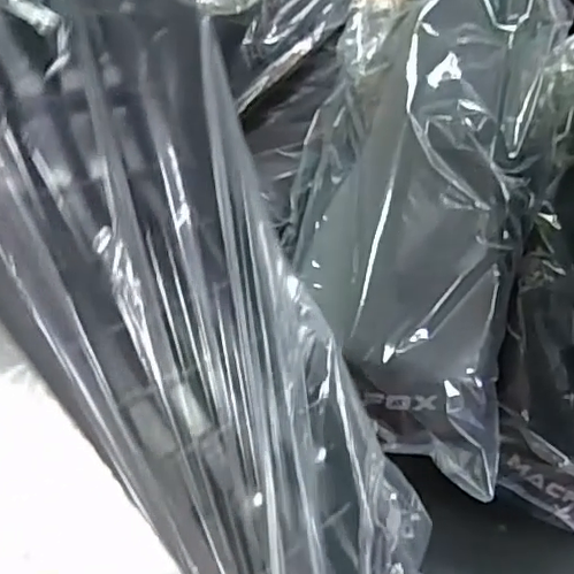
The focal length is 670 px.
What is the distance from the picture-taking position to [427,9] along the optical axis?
2.220 ft

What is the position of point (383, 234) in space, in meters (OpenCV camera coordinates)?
(0.078, -0.038, 0.534)

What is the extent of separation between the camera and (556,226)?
68.2 cm

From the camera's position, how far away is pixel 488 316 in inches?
20.54

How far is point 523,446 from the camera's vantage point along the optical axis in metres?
0.54

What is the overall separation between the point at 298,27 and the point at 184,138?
0.45 meters

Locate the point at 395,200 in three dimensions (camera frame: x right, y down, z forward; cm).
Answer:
(8.9, -6.5, 54.8)

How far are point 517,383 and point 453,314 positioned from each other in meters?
0.11

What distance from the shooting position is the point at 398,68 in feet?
2.16

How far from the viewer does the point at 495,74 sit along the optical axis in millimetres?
646

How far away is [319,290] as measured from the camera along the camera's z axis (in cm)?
52.8

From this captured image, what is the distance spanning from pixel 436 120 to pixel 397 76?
0.09 meters

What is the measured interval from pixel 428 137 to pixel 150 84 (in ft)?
0.81

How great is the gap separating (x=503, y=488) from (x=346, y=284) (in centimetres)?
22.3

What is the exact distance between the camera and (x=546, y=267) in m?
0.65

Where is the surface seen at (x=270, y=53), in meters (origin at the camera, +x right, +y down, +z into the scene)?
(-0.013, -0.249, 0.793)

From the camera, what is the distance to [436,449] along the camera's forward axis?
0.49 meters
